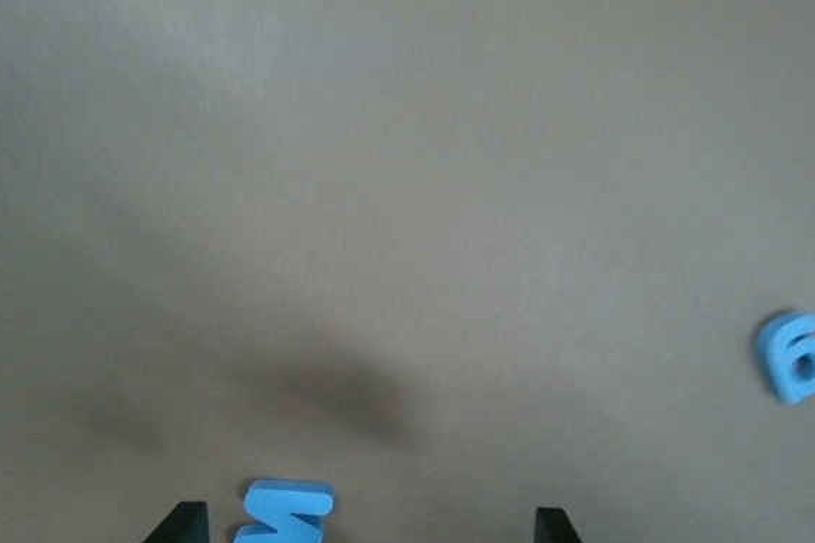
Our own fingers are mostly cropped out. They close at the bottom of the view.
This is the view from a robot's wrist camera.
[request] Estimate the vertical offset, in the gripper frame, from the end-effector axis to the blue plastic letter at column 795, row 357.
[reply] 4.5 centimetres up
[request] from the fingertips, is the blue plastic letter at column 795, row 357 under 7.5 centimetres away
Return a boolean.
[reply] False
